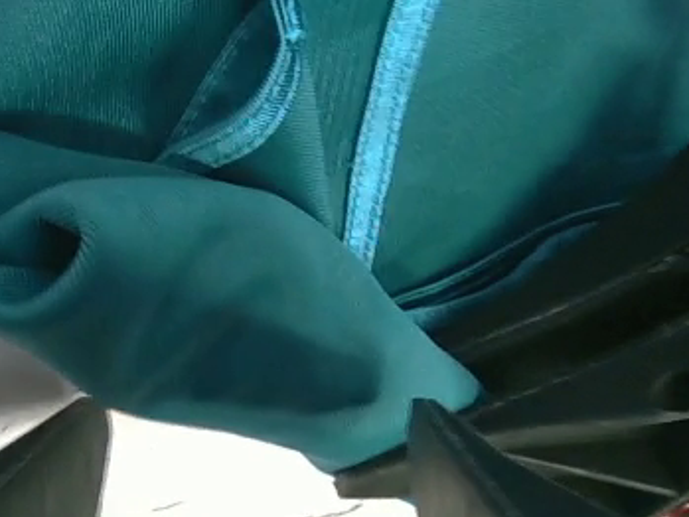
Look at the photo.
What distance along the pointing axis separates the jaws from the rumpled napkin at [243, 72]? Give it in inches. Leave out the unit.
1.1
